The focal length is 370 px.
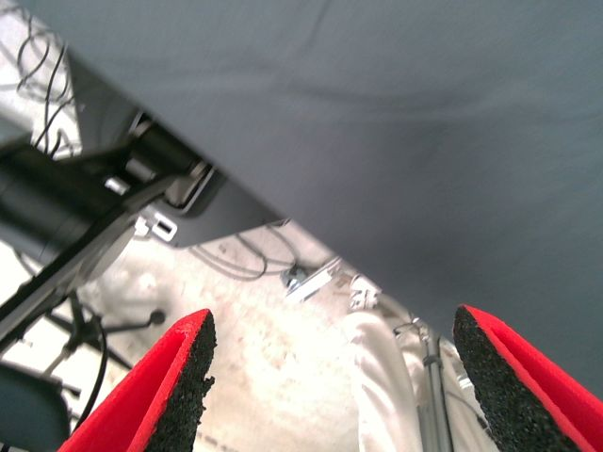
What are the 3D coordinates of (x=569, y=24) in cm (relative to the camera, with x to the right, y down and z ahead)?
(10.6, -8.3, 14.3)

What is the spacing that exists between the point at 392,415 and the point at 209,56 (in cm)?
96.3

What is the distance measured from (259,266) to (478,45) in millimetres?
1321

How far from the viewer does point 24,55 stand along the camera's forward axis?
113.9cm

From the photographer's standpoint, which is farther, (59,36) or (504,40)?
(59,36)

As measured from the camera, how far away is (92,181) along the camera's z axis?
0.479 m

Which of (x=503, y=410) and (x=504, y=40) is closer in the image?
(x=503, y=410)

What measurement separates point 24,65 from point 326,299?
131.4cm

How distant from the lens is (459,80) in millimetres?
160

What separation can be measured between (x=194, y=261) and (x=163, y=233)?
1.736ft

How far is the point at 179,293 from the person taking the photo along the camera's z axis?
1.609 m

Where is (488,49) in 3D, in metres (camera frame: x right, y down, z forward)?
(0.079, -0.078, 0.152)

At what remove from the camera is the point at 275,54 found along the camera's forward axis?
0.553 feet

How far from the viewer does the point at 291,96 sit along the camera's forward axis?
178 mm

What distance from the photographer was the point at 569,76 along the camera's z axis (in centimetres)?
15.2

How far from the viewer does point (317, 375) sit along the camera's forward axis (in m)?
1.710

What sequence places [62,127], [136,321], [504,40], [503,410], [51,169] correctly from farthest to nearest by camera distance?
[136,321] > [62,127] > [51,169] > [504,40] > [503,410]

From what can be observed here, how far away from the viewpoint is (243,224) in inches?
36.16

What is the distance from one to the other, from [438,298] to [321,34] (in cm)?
16.3

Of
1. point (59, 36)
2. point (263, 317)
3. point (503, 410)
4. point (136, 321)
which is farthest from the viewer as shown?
point (136, 321)

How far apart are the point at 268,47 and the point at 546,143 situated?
137 millimetres

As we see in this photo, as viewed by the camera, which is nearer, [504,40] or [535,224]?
[504,40]

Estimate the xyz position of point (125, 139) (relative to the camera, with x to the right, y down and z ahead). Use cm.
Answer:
(-36.0, -19.0, 73.2)
